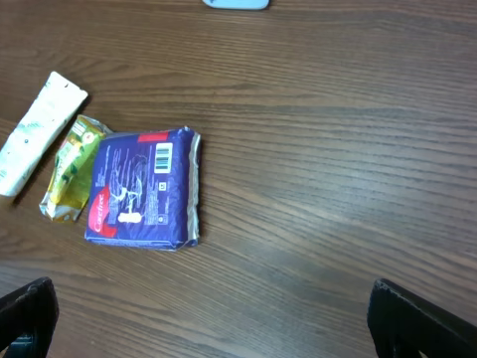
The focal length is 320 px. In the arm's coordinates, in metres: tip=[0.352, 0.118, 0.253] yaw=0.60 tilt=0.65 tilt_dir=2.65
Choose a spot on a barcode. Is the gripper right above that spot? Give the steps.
Barcode: at (164, 147)
Where the gripper would land: (294, 242)
Error right in the image ≈ -0.126 m
Error up in the image ≈ 0.099 m
Image right, in the arm's axes = (cos(yaw), sin(yaw)) = (cos(0.60), sin(0.60)) = (0.825, 0.565)
Image up, in the arm's axes = (-sin(yaw), cos(yaw)) = (-0.565, 0.825)
Move = error right · image right + error up · image up = -0.126 · (0.825, 0.565) + 0.099 · (-0.565, 0.825) = (-0.160, 0.010) m
Target = tip + move = (0.352, 0.118) + (-0.160, 0.010) = (0.192, 0.128) m
Length of the move = √((-0.160)² + 0.010²) = 0.160 m
Lined up (within 0.02 m)? 0.160 ≥ 0.02, so no
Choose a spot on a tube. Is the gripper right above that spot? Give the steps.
Tube: at (53, 108)
Where the gripper would land: (294, 242)
Error right in the image ≈ -0.319 m
Error up in the image ≈ 0.176 m
Image right, in the arm's axes = (cos(yaw), sin(yaw)) = (cos(0.60), sin(0.60)) = (0.825, 0.565)
Image up, in the arm's axes = (-sin(yaw), cos(yaw)) = (-0.565, 0.825)
Move = error right · image right + error up · image up = -0.319 · (0.825, 0.565) + 0.176 · (-0.565, 0.825) = (-0.363, -0.035) m
Target = tip + move = (0.352, 0.118) + (-0.363, -0.035) = (-0.011, 0.083) m
Length of the move = √((-0.363)² + (-0.035)²) = 0.365 m
Lined up (within 0.02 m)? 0.365 ≥ 0.02, so no
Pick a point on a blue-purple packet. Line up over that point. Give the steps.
Blue-purple packet: at (144, 190)
Where the gripper would land: (294, 242)
Error right in the image ≈ -0.147 m
Error up in the image ≈ 0.054 m
Image right, in the arm's axes = (cos(yaw), sin(yaw)) = (cos(0.60), sin(0.60)) = (0.825, 0.565)
Image up, in the arm's axes = (-sin(yaw), cos(yaw)) = (-0.565, 0.825)
Move = error right · image right + error up · image up = -0.147 · (0.825, 0.565) + 0.054 · (-0.565, 0.825) = (-0.152, -0.039) m
Target = tip + move = (0.352, 0.118) + (-0.152, -0.039) = (0.200, 0.079) m
Length of the move = √((-0.152)² + (-0.039)²) = 0.157 m
Already lined up (within 0.02 m)? 0.157 ≥ 0.02, so no
